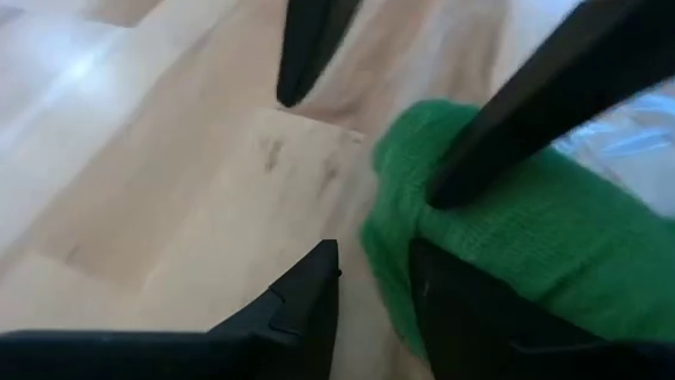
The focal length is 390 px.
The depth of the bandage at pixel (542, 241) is 0.086m.
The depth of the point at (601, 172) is 0.127m.
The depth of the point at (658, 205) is 0.120m.
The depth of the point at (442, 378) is 0.082m.
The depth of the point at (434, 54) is 0.162m.
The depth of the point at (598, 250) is 0.081m.
